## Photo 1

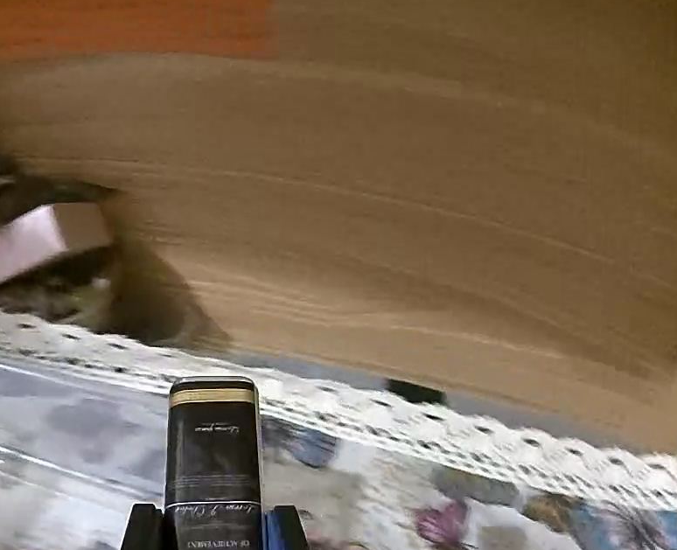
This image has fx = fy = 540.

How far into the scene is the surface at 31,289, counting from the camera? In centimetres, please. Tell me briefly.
Depth: 31.8 centimetres.
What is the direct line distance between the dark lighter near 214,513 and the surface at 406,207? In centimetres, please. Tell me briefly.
It comes to 26.9 centimetres.
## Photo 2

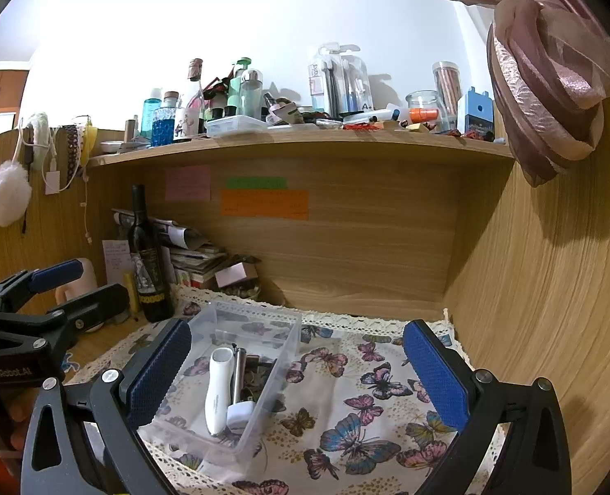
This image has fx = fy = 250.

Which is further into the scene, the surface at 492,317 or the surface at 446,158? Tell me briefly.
The surface at 446,158, it's more distant.
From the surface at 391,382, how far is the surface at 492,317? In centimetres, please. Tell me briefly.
Straight line: 17.9 centimetres.
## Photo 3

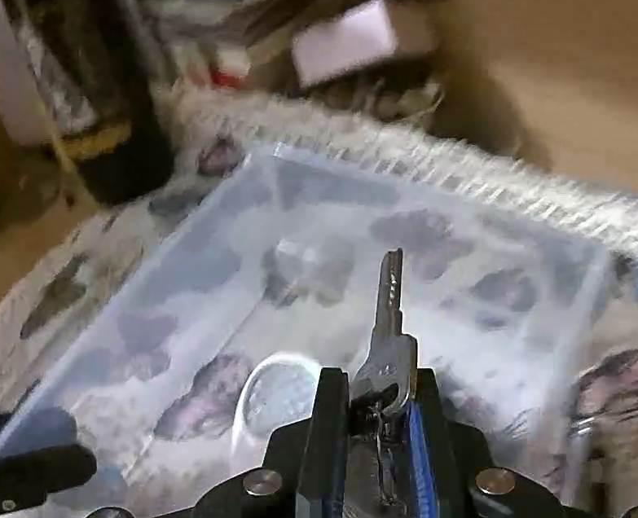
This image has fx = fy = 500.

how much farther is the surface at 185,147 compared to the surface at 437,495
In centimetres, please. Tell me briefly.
Around 29.0 centimetres, I think.
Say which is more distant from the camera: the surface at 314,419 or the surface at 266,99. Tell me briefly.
The surface at 266,99 is deeper.
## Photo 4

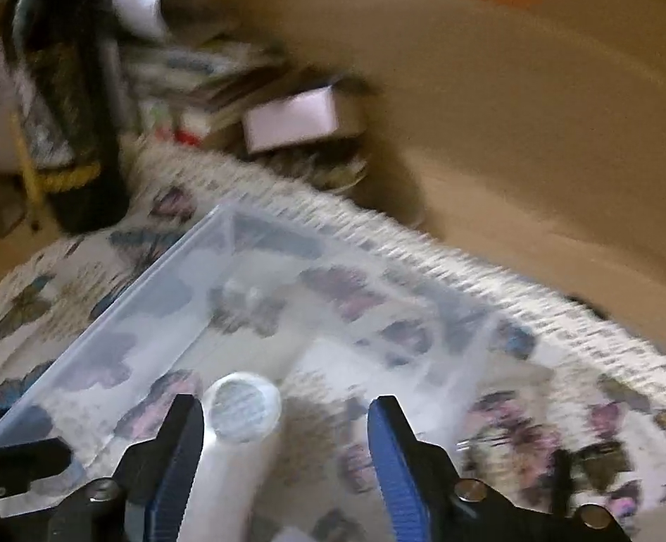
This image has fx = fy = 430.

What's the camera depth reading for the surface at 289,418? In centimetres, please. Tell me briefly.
It's 22.7 centimetres away.
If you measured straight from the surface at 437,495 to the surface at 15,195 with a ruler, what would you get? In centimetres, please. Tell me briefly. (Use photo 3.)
I get 45.4 centimetres.
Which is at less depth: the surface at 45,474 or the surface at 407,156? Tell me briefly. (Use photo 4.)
It's the surface at 45,474.
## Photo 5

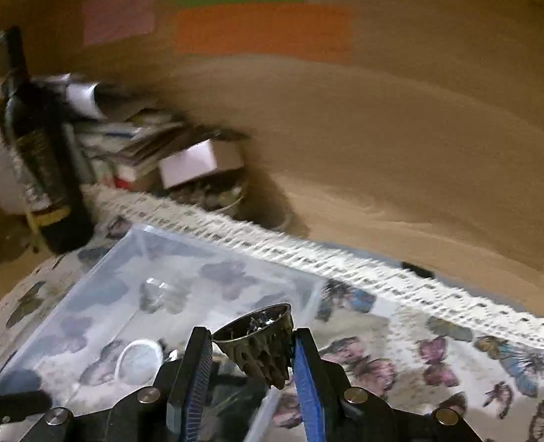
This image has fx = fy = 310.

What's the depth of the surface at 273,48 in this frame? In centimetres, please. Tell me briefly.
Roughly 29.5 centimetres.
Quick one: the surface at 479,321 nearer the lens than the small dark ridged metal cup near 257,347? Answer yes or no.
No
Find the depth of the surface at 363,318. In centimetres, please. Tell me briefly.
26.8 centimetres.
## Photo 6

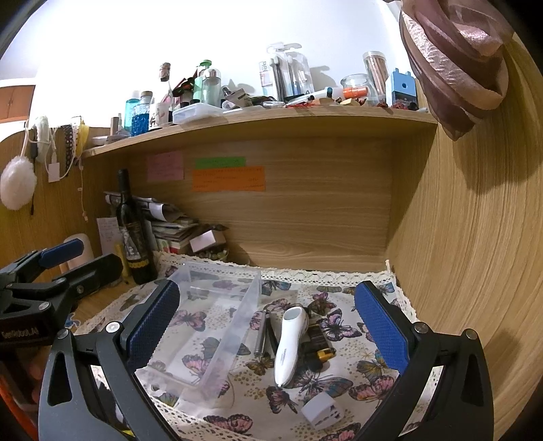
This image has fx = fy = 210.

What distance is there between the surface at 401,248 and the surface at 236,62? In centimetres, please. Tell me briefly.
62.4 centimetres or so.
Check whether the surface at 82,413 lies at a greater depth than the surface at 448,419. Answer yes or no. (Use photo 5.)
Yes
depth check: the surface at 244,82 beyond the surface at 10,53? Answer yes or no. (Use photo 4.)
Yes
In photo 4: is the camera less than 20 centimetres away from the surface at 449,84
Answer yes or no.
No
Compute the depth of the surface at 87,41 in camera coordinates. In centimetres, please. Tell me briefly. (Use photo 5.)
35.5 centimetres or so.
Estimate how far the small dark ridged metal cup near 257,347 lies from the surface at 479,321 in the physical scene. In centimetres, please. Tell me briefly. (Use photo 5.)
About 26.8 centimetres apart.
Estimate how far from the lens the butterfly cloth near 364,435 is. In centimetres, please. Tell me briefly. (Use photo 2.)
Close to 24.1 centimetres.
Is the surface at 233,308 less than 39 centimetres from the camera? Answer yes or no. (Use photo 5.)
Yes
